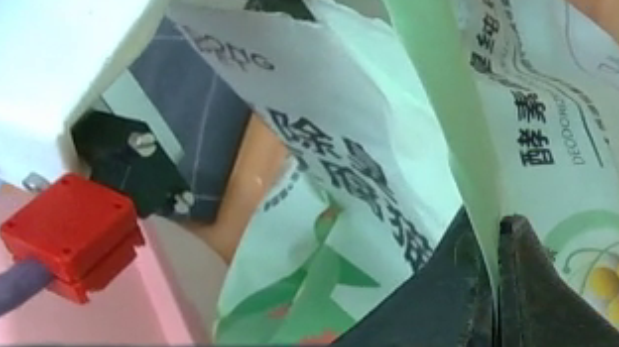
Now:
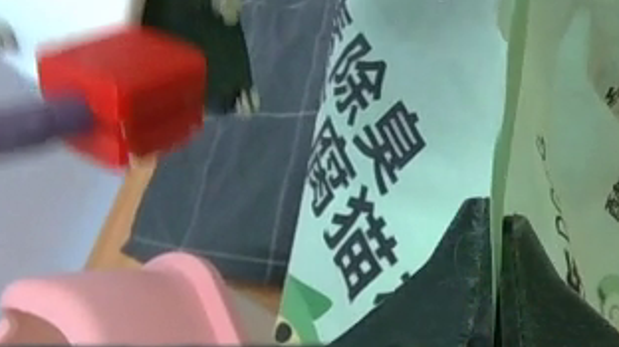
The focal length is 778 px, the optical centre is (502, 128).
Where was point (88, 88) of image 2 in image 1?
moved
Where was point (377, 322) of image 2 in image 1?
on the gripper
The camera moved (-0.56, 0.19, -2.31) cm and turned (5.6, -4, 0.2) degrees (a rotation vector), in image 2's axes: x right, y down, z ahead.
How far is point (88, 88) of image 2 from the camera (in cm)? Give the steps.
In image 1: it moved, so can't triangulate
Estimated depth ≈ 11.8 cm
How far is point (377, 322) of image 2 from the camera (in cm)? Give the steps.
In image 1: it moves with the camera, so can't triangulate
Estimated depth ≈ 8.8 cm
